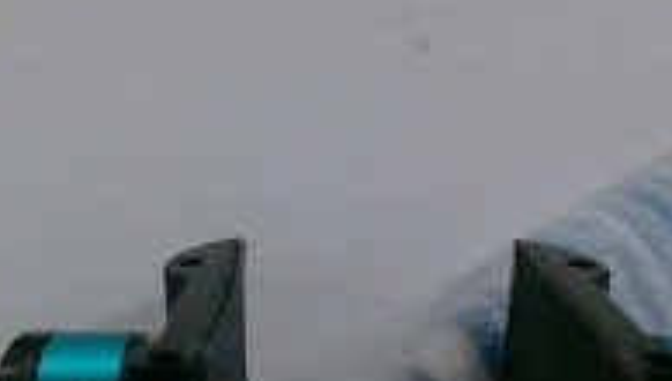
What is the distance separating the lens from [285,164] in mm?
136

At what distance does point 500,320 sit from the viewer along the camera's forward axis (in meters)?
0.11

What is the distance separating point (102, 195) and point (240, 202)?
0.02m

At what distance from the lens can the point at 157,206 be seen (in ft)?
0.41

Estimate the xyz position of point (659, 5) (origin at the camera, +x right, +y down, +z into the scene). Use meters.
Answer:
(0.076, -0.043, 0.185)

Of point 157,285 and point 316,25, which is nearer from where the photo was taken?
point 157,285

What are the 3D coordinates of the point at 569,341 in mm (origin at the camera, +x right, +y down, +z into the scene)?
(25, 16, 81)

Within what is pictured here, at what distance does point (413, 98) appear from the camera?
5.98 inches

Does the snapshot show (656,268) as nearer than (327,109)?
Yes

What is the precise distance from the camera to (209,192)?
0.426 ft

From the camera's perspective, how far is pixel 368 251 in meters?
0.13

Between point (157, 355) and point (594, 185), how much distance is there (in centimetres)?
10.2

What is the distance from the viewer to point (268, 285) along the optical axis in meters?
0.12

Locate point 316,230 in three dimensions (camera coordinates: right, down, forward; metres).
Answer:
(-0.003, 0.007, 0.128)

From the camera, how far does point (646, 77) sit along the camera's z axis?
0.17 meters

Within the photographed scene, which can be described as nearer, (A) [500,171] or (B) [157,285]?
(B) [157,285]

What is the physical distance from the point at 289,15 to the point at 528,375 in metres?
0.10

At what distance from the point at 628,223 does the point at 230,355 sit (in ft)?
0.24

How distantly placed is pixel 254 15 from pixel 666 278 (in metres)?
0.10

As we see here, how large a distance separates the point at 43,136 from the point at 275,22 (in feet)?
0.18

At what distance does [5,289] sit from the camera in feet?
0.37
